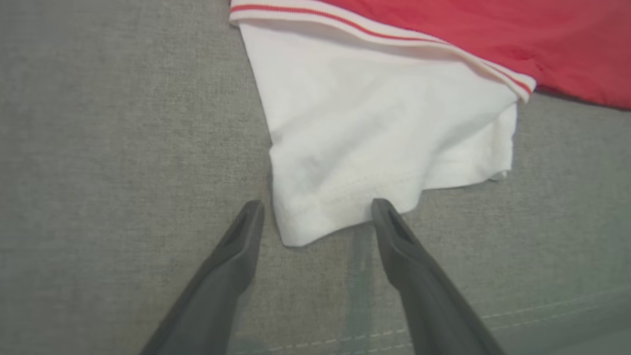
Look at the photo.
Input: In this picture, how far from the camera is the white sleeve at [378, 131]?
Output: Roughly 0.122 m from the viewpoint.
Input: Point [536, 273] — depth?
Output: 0.121 m or so.
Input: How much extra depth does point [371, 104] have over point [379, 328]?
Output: About 0.021 m.
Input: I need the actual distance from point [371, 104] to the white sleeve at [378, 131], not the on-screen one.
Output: ~0.013 m
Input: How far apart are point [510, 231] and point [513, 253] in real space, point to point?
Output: Roughly 0.010 m.
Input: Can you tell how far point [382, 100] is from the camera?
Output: That's 0.125 m.
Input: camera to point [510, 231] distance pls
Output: It's roughly 0.125 m from the lens.
